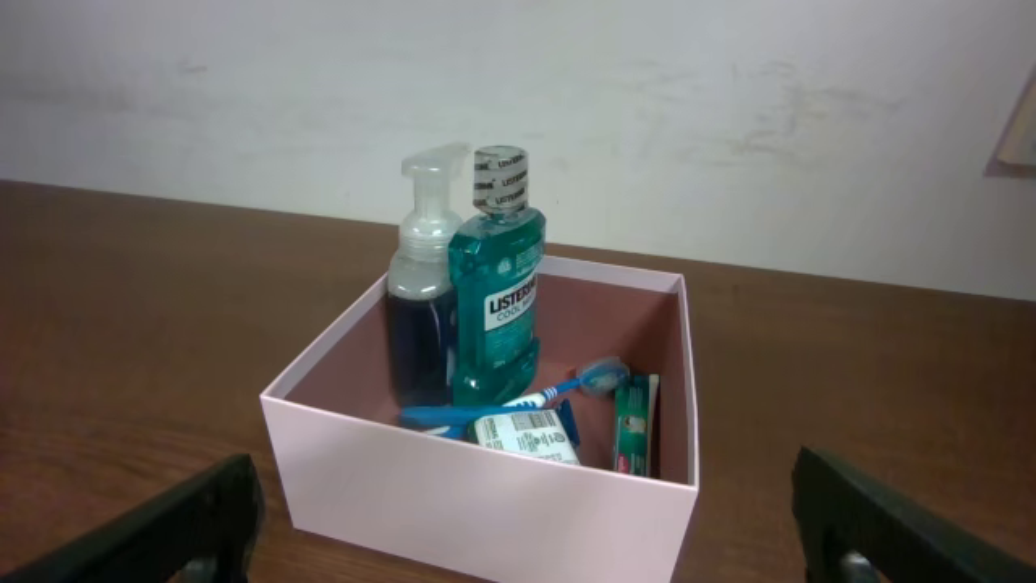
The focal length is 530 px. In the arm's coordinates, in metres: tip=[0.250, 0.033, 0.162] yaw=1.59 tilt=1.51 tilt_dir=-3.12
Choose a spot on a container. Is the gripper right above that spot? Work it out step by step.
Container: pixel (484, 485)
Where the gripper would land: below the picture
Gap right in the picture ≈ -0.008 m
Gap up in the picture ≈ 0.091 m
Picture right, in the arm's axes = (cos(yaw), sin(yaw)) = (cos(1.59), sin(1.59)) = (-0.019, 1.000)
Picture up, in the arm's axes = (-sin(yaw), cos(yaw)) = (-1.000, -0.019)
Move = gap right · picture right + gap up · picture up = -0.008 · (-0.019, 1.000) + 0.091 · (-1.000, -0.019) = (-0.091, -0.010) m
Target = tip + move = (0.250, 0.033) + (-0.091, -0.010) = (0.159, 0.023) m
Length of the move = √((-0.091)² + (-0.010)²) = 0.092 m
Lined up (within 0.02 m)? 0.092 ≥ 0.02, so no
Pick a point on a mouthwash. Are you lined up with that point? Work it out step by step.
Mouthwash: pixel (496, 308)
Where the gripper would land: below the picture
Gap right in the picture ≈ -0.009 m
Gap up in the picture ≈ 0.211 m
Picture right, in the arm's axes = (cos(yaw), sin(yaw)) = (cos(1.59), sin(1.59)) = (-0.019, 1.000)
Picture up, in the arm's axes = (-sin(yaw), cos(yaw)) = (-1.000, -0.019)
Move = gap right · picture right + gap up · picture up = -0.009 · (-0.019, 1.000) + 0.211 · (-1.000, -0.019) = (-0.211, -0.013) m
Target = tip + move = (0.250, 0.033) + (-0.211, -0.013) = (0.039, 0.020) m
Length of the move = √((-0.211)² + (-0.013)²) = 0.211 m
Lined up (within 0.02 m)? 0.211 ≥ 0.02, so no
